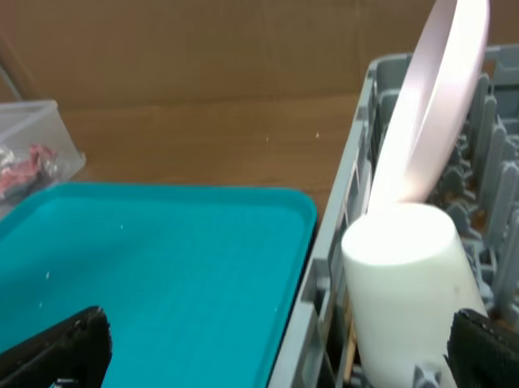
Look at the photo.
**Question:** How far is the teal plastic tray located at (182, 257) beyond where the jaws currently end, along the gripper axis?
[A] 0.232 m [B] 0.119 m
**Answer:** A

**Question:** what's the side-to-side gap from the fingers to the teal plastic tray
[A] left 0.098 m [B] right 0.098 m
**Answer:** A

